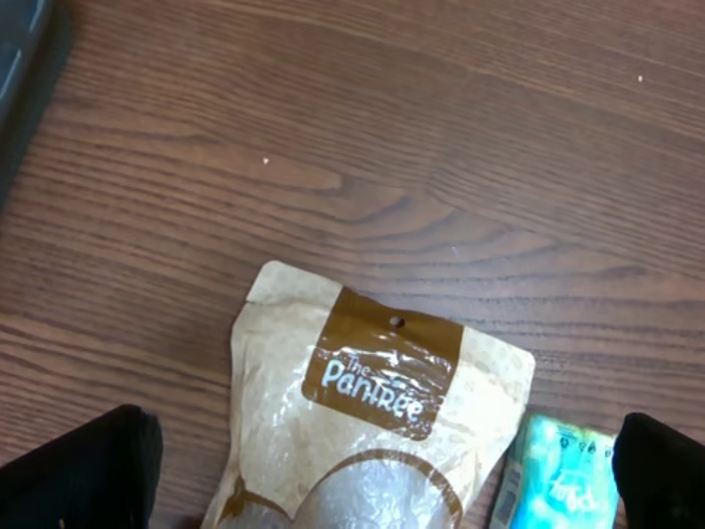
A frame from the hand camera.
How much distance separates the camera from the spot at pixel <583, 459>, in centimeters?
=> roughly 22.6 cm
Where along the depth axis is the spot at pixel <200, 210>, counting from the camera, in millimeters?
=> roughly 267 mm
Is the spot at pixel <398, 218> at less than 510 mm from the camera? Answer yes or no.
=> yes
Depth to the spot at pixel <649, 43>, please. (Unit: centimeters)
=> roughly 29.5 cm
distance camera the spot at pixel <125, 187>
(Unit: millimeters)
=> roughly 268 mm
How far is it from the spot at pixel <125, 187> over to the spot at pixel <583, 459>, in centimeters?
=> roughly 27.7 cm
